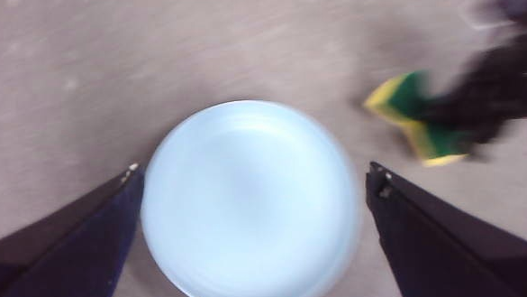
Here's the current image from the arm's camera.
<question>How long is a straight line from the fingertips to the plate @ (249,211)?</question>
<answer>28.5 centimetres</answer>
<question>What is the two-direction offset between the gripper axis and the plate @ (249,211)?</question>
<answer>left by 0.7 centimetres / down by 17.3 centimetres</answer>
